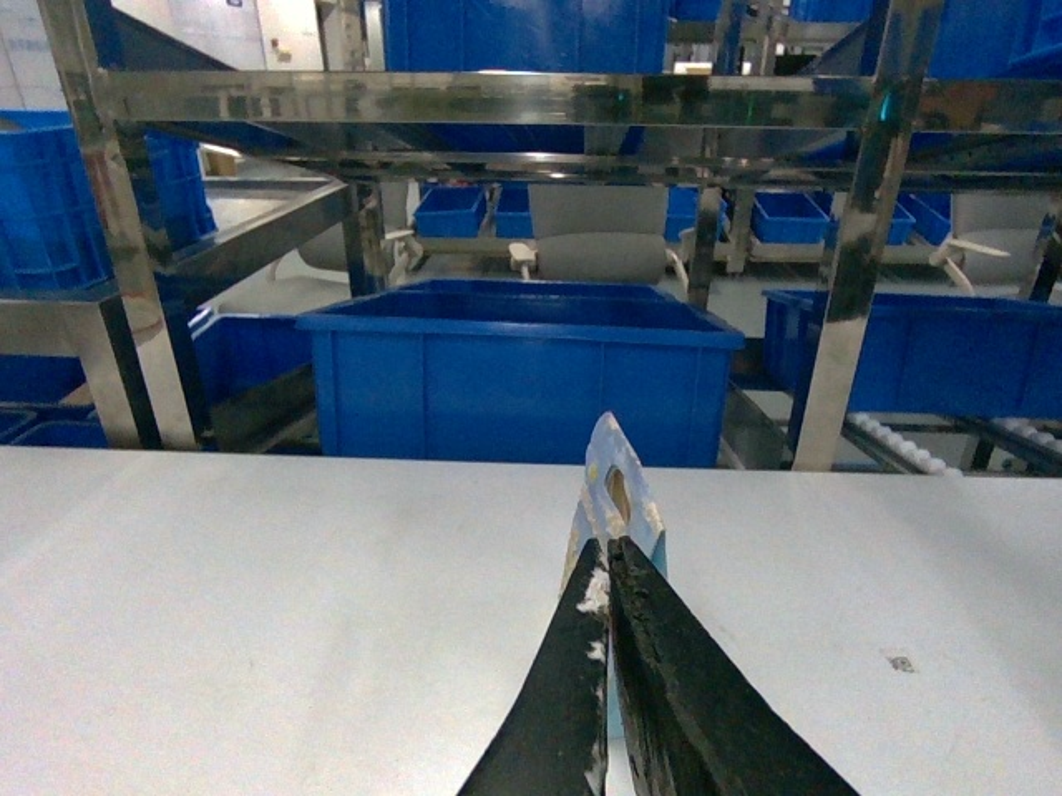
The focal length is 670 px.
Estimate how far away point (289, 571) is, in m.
0.528
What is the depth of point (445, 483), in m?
0.642
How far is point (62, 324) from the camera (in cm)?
66.1
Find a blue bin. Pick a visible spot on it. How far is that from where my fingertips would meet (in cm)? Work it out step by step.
Where the fingertips would meet: pixel (604, 566), depth: about 10.0 cm
Blue bin: pixel (448, 398), depth: about 72.5 cm
Ahead = object depth - fingertip depth = 72.5 - 10.0 = 62.5 cm
Right of the fingertips: about -11.4 cm
Down from the fingertips: about -4.0 cm
Total distance = sqrt(ahead^2 + right^2 + down^2) = sqrt(62.5^2 + (-11.4)^2 + (-4.0)^2) = 63.7 cm
